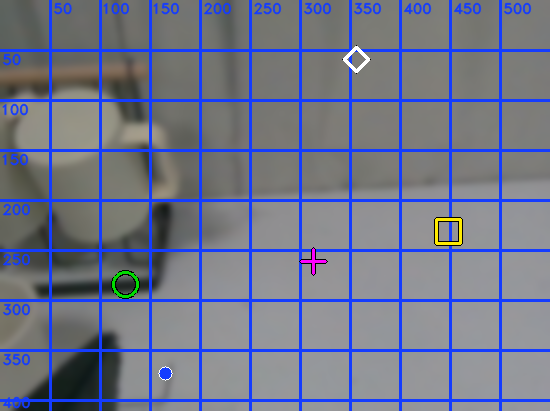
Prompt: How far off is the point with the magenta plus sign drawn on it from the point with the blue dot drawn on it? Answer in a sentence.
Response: Straight-line distance, the point with the blue dot drawn on it to the point with the magenta plus sign drawn on it: 17.1 cm.

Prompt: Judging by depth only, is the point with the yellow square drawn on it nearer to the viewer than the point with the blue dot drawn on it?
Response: Nope

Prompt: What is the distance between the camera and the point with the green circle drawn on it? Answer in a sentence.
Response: The point with the green circle drawn on it is at a depth of 52.9 cm.

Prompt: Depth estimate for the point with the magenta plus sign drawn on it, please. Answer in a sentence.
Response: The depth of the point with the magenta plus sign drawn on it is 55.7 cm.

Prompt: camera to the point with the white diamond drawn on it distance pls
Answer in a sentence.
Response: Looking through the camera, the point with the white diamond drawn on it is about 56.3 cm away.

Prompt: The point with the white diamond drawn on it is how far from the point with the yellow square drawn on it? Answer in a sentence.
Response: From the point with the yellow square drawn on it to the point with the white diamond drawn on it it is 18.6 cm.

